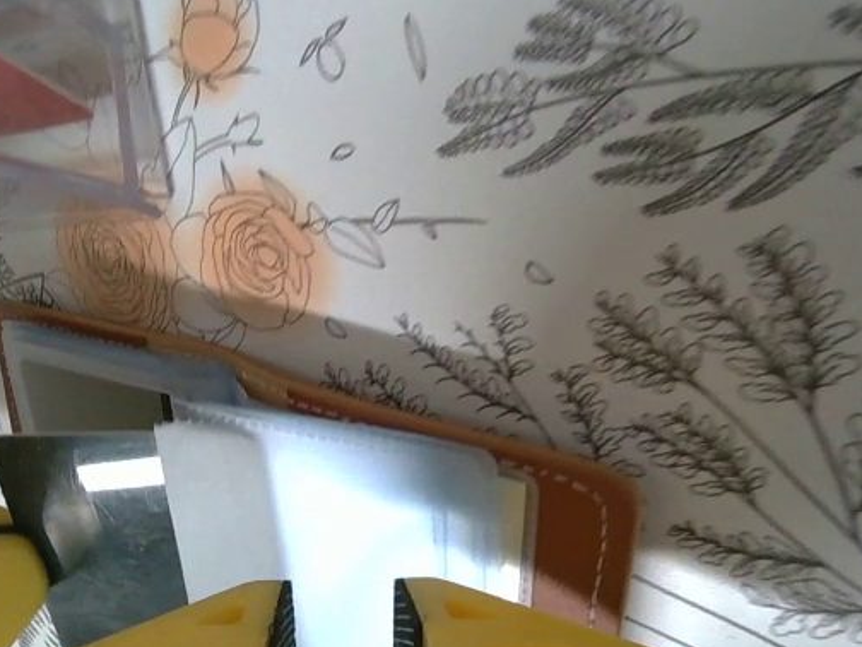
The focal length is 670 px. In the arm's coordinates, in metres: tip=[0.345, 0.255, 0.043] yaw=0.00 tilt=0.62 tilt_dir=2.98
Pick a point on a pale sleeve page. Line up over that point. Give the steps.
Pale sleeve page: pixel (349, 528)
Spot straight below the gripper: (403, 549)
Offset right in the picture ≈ -0.009 m
Offset up in the picture ≈ 0.001 m
Picture right, in the arm's axes = (cos(yaw), sin(yaw)) = (cos(0.00), sin(0.00)) = (1.000, 0.000)
Picture up, in the arm's axes = (-sin(yaw), cos(yaw)) = (0.000, 1.000)
Move = offset right × picture right + offset up × picture up = -0.009 × (1.000, 0.000) + 0.001 × (0.000, 1.000) = (-0.009, 0.001) m
Target = tip + move = (0.345, 0.255) + (-0.009, 0.001) = (0.336, 0.256) m
Length of the move = √((-0.009)² + 0.001²) = 0.009 m
Lined up before the move (within 0.02 m)? 0.009 < 0.02, so yes
